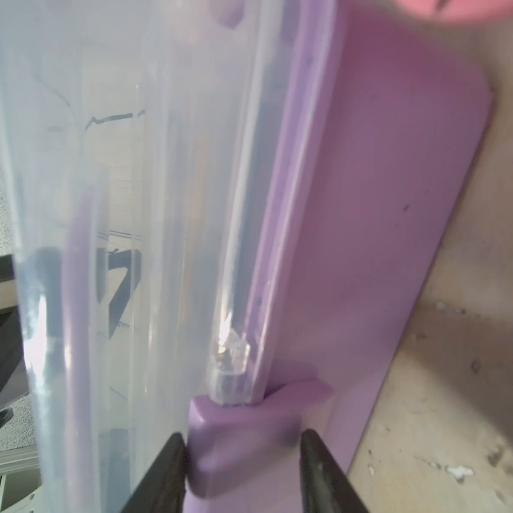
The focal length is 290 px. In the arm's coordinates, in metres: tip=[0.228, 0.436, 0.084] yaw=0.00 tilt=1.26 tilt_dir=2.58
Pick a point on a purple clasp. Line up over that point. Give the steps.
Purple clasp: at (239, 439)
Where the gripper would land: (395, 401)
Gap right in the image ≈ 0.013 m (measured in the arm's xy plane; from this camera angle, the point appears left of the landing spot)
Gap up in the image ≈ 0.004 m
Image right, in the arm's axes = (cos(yaw), sin(yaw)) = (cos(0.00), sin(0.00)) = (1.000, 0.000)
Image up, in the arm's axes = (-sin(yaw), cos(yaw)) = (0.000, 1.000)
Move = gap right × image right + gap up × image up = 0.013 × (1.000, 0.000) + 0.004 × (0.000, 1.000) = (0.013, 0.004) m
New position = tip + move = (0.228, 0.436) + (0.013, 0.004) = (0.241, 0.440) m
Distance to move = √(0.013² + 0.004²) = 0.014 m
Lined up before the move (within 0.02 m)? 0.014 < 0.02, so yes
